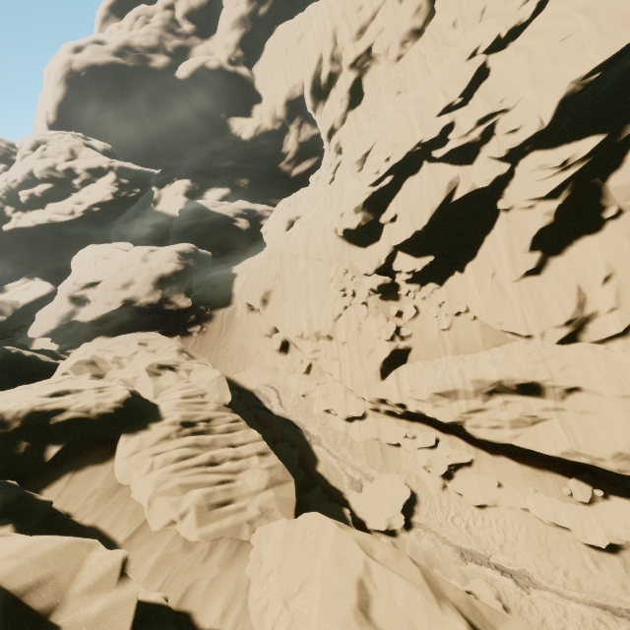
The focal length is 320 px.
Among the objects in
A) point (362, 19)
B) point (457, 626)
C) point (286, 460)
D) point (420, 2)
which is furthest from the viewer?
point (362, 19)

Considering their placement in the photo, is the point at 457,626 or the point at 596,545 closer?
the point at 457,626

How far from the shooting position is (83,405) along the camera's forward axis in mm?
12164

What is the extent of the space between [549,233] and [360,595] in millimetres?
14162

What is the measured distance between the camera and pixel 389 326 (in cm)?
1681

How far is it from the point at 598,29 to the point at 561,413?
13075mm

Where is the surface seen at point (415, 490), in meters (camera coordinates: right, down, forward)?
(4.47, 7.79, 13.96)

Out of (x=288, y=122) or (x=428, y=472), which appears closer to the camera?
(x=428, y=472)

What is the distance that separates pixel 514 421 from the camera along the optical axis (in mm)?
12438

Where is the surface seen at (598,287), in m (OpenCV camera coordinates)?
(10.81, -1.03, 11.99)

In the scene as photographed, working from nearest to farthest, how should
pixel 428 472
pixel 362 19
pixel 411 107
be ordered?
1. pixel 428 472
2. pixel 411 107
3. pixel 362 19

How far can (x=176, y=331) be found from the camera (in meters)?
29.3

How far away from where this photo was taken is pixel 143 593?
7.12 m

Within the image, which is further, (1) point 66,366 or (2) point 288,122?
(2) point 288,122

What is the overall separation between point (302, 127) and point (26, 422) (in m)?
79.3

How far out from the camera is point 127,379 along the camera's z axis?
1570cm

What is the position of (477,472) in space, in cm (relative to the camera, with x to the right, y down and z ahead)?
(699, 678, 1351)

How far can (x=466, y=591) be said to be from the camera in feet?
33.4

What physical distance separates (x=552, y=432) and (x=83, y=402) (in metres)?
18.0

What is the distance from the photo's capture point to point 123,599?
5.89 metres

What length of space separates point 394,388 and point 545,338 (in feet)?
21.7

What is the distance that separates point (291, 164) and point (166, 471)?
7918cm

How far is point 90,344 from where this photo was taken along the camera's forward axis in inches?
755
